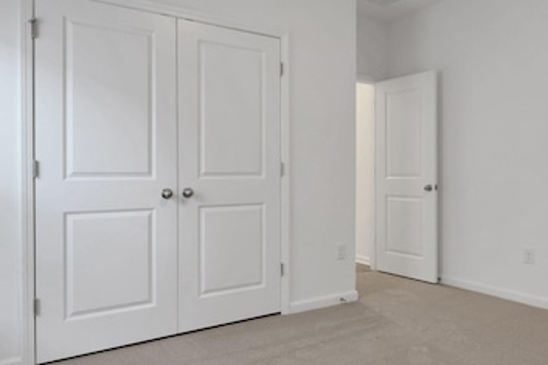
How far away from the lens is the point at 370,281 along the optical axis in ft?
14.4

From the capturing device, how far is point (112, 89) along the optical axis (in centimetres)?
287

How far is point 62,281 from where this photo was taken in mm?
2770

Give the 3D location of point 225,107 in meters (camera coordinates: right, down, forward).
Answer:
(-0.31, -0.52, 3.24)

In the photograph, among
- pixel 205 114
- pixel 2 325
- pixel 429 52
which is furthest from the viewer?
pixel 429 52

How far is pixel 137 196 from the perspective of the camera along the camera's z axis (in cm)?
296

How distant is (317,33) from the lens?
358cm

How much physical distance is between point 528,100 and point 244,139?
2350 mm

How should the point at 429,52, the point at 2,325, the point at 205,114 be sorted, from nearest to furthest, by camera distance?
the point at 2,325
the point at 205,114
the point at 429,52

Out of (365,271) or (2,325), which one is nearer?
(2,325)

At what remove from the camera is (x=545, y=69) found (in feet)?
11.0

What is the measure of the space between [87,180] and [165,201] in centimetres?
46

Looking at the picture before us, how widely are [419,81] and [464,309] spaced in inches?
86.7

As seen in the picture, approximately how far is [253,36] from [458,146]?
218 cm

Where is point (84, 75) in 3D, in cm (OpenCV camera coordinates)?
(-106, -62, 280)

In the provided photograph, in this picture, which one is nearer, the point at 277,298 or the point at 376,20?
the point at 277,298

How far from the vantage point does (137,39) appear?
293 cm

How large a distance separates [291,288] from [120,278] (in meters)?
1.21

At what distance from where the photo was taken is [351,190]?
3766mm

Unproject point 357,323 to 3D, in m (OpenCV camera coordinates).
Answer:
(0.60, 0.99, 3.16)

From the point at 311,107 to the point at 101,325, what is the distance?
6.70 ft

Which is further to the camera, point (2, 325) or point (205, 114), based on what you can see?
point (205, 114)

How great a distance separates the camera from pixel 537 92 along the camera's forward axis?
342 centimetres
